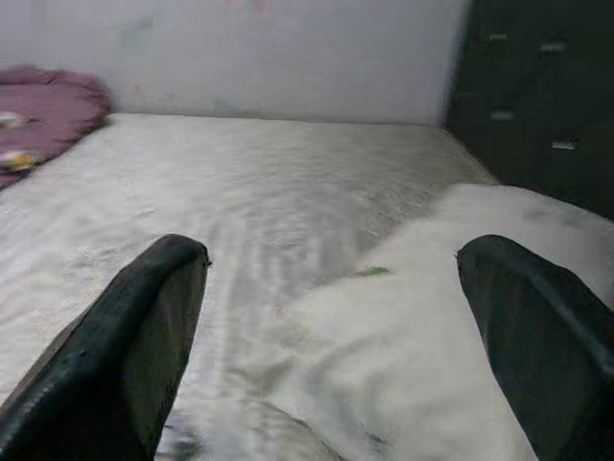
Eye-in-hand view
Of the point at (334, 228) and the point at (406, 345), the more remote from the camera is the point at (334, 228).
Measured point to point, the point at (223, 332) and the point at (258, 169) are 0.60 meters apart.
The point at (258, 169) lies at roughly 1.08 meters from the camera.
Compared with the point at (371, 342), the point at (74, 153) is farther from the lens by 0.72 meters.
The Euclidean distance from the point at (406, 345) to the point at (334, 228) measures 0.47 meters.
The actual distance between the point at (371, 342) and the point at (275, 370) is close to 0.14 meters.
